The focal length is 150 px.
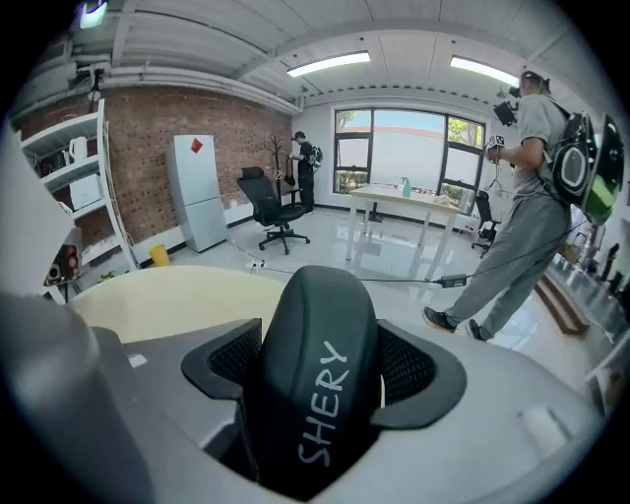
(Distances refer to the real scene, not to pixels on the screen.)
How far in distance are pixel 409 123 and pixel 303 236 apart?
11.799 feet

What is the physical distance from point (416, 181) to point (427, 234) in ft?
4.71

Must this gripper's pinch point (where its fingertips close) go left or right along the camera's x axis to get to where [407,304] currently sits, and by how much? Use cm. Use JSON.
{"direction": "right", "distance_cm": 77.5}

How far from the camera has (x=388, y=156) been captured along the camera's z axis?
3018mm

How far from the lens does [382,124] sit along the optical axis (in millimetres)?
2738

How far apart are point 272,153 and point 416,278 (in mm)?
3822

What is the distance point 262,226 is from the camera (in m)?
2.72

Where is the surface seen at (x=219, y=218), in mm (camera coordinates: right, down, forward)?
(-1390, -449, 1911)

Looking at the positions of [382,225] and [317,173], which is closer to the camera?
[382,225]

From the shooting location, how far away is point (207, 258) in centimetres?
167.7

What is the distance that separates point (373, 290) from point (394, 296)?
18.9 centimetres

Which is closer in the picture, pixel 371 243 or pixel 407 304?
pixel 407 304

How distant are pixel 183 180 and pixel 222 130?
149.0cm

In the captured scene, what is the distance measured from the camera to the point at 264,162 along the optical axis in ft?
10.08

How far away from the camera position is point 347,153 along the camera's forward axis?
11.352 feet

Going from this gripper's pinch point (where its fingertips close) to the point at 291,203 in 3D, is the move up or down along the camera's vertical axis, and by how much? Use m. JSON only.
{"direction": "up", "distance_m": 0.707}

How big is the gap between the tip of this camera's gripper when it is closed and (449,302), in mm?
1606

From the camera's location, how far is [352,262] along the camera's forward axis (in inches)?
66.12

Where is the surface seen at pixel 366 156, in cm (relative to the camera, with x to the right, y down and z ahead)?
(130.4, -234.6, 327.4)

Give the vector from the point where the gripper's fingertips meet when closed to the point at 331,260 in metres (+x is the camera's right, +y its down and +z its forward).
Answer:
(0.197, 0.080, 1.606)

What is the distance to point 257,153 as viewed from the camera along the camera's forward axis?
2821mm

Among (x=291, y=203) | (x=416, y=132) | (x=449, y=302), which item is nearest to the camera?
(x=449, y=302)

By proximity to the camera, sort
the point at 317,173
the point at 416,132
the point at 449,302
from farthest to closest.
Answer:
1. the point at 317,173
2. the point at 416,132
3. the point at 449,302

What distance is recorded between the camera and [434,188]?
2.79 meters

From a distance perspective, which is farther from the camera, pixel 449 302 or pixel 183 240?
pixel 183 240

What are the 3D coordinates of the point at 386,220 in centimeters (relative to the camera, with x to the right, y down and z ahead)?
(163.7, -66.6, 317.8)

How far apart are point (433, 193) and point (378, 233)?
2.07m
